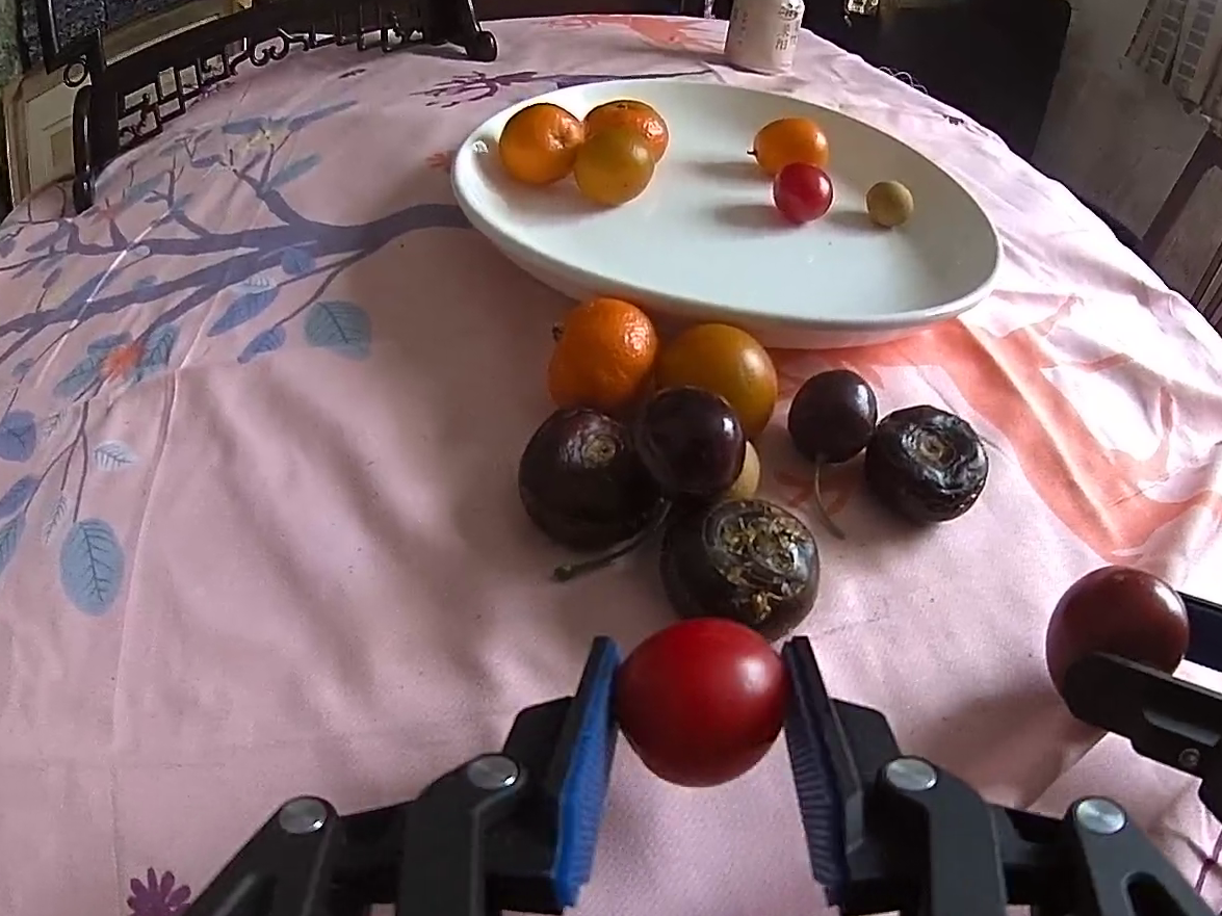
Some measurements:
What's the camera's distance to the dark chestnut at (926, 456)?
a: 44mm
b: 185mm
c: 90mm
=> b: 185mm
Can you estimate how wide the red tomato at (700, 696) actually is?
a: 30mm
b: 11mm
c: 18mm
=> a: 30mm
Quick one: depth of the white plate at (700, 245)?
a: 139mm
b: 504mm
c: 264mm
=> c: 264mm
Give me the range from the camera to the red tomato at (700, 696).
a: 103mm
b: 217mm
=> a: 103mm
